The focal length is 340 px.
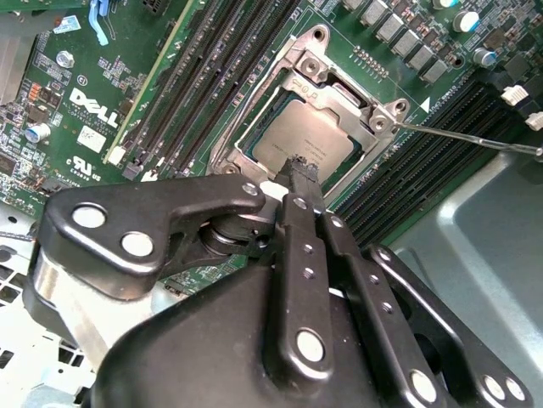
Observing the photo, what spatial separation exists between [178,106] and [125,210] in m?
0.11

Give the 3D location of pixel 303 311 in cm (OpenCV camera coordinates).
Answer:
(0.7, 2.3, 7.1)

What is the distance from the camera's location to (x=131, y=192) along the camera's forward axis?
83 mm

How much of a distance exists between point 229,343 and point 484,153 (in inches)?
7.30

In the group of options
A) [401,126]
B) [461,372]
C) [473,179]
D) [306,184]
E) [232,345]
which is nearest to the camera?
[232,345]

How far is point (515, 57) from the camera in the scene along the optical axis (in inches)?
6.15

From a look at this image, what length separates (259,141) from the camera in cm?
17.5

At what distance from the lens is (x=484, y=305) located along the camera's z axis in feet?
0.49

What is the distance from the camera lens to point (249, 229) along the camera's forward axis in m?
0.11

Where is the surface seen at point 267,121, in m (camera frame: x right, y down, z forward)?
(-0.002, -0.041, 0.174)

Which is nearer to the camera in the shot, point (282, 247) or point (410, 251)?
point (282, 247)

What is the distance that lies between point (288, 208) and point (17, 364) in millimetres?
210

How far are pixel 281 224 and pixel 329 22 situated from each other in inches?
4.04

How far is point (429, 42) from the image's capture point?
0.508 ft

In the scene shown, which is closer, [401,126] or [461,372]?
[461,372]

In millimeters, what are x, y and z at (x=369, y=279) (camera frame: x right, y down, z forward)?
(28, 22, 95)

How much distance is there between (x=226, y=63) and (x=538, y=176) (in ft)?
0.54

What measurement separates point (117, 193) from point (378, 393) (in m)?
0.07

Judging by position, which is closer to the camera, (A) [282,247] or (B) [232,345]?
(B) [232,345]

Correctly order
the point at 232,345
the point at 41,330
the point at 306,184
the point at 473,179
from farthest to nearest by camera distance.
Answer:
the point at 41,330, the point at 473,179, the point at 306,184, the point at 232,345

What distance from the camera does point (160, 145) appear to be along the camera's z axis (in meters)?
0.18

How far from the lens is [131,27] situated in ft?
0.51

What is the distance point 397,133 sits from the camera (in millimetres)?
180
